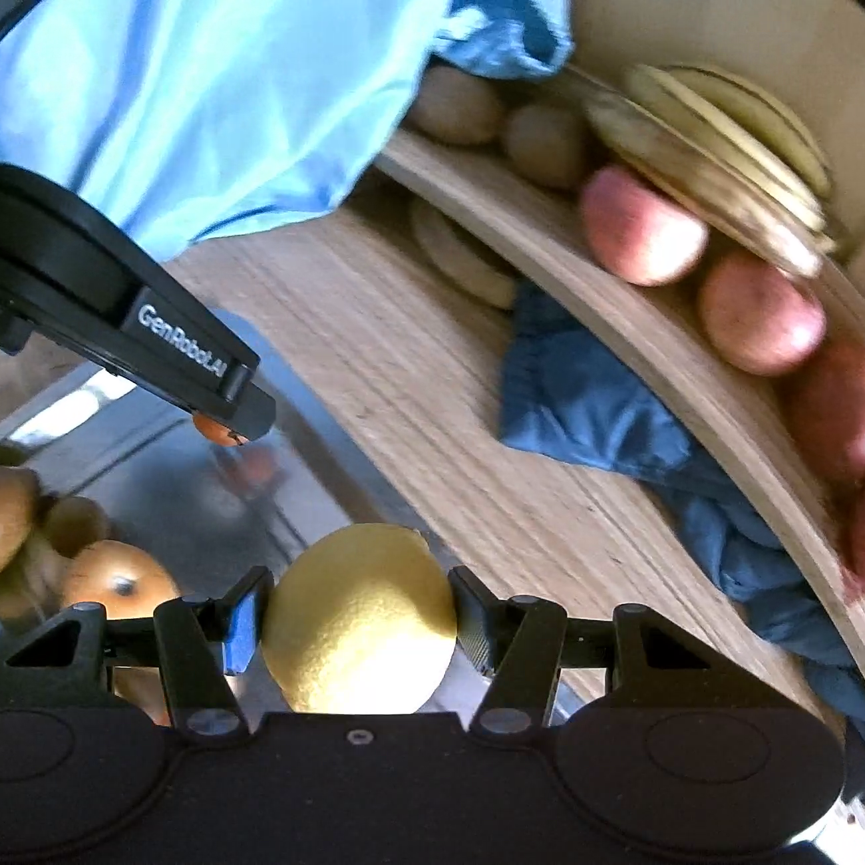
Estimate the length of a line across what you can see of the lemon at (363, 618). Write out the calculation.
Real size: about 4.8 cm
Opposite edges: (265, 618), (456, 618)
Size in pixels = 456 - 265 = 191 px
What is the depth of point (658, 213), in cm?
17.2
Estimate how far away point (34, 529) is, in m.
0.198
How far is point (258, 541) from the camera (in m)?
0.211
